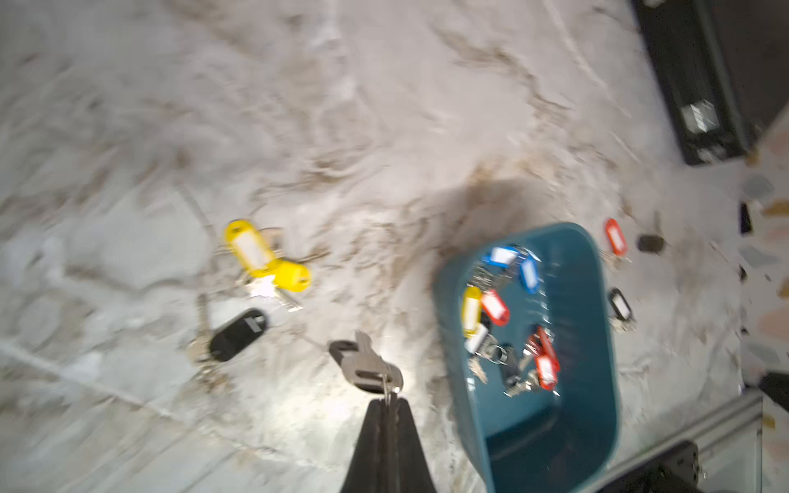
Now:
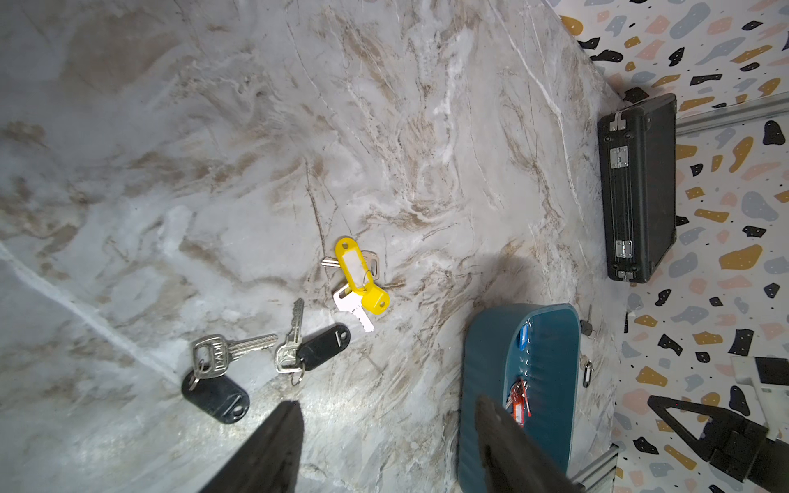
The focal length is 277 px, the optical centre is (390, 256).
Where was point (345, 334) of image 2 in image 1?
[262, 319]
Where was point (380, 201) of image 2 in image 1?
[269, 171]
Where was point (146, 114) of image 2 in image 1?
out of view
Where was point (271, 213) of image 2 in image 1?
[144, 219]
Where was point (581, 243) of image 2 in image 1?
[617, 133]
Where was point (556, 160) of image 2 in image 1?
[539, 34]
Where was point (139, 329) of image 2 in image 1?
[54, 349]
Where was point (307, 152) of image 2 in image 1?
[163, 146]
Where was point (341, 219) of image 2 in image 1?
[226, 203]
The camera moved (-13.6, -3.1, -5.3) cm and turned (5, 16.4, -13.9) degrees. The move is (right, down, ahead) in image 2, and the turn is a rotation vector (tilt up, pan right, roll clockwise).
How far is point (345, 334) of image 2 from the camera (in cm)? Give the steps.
Same point in image 1: (262, 319)
Lens distortion: small
Corrected for the turn = (262, 319) rotated by (-5, -16.4, 13.9) degrees = (125, 310)
Shift in x = 125 - 345 = -220 px
Pixels from centre = 125 - 390 = -265 px
Depth = (focal length * move right - pixels from centre * move ahead) / shift = (277 * (-13.6) - (-265) * (-5.3)) / (-220) = (-3767.2 - 1404.5) / (-220) = -5171.7 / (-220) = 23.5 cm
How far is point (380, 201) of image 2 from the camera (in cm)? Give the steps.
Same point in image 1: (269, 171)
Lens distortion: small
Corrected for the turn = (269, 171) rotated by (-5, -16.4, 13.9) degrees = (191, 144)
Shift in x = 191 - 380 = -189 px
Pixels from centre = 191 - 390 = -199 px
Depth = (focal length * move right - pixels from centre * move ahead) / shift = (277 * (-13.6) - (-199) * (-5.3)) / (-189) = (-3767.2 - 1054.7) / (-189) = -4821.9 / (-189) = 25.5 cm
